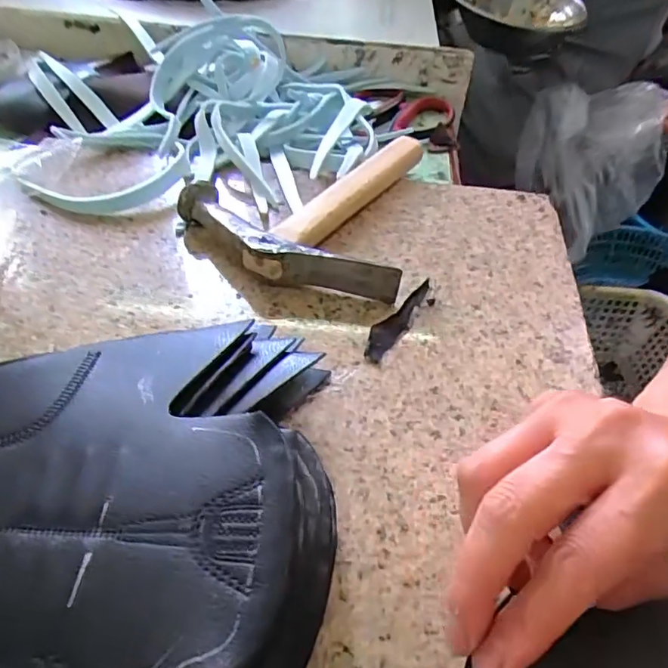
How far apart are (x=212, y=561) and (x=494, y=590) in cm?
8.6

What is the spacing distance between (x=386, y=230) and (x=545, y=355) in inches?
5.18

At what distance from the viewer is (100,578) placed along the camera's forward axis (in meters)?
0.16

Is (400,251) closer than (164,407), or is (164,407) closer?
(164,407)

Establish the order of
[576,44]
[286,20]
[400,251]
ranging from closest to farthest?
[400,251], [286,20], [576,44]

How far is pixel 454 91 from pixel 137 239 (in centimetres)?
36.8

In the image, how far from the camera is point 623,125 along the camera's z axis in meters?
0.79

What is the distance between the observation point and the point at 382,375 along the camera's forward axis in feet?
0.87

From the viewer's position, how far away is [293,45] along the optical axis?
522 millimetres

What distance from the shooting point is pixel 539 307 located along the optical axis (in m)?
0.31

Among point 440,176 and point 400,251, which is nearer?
point 400,251

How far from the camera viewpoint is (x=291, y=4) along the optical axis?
684 millimetres

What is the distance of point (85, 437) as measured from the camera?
0.20m

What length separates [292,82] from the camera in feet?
1.65

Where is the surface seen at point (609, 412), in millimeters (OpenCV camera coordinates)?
(88, 25, 170)

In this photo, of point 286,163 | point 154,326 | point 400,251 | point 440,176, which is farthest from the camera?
point 440,176

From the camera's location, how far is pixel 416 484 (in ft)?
0.75

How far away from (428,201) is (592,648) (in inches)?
11.34

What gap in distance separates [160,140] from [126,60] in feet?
0.69

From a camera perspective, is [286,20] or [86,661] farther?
[286,20]

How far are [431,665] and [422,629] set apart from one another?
11 millimetres

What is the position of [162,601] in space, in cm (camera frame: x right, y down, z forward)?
(-4.9, 7.7, 15.2)

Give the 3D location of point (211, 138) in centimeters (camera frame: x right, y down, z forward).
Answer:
(-9.2, -14.7, 39.8)
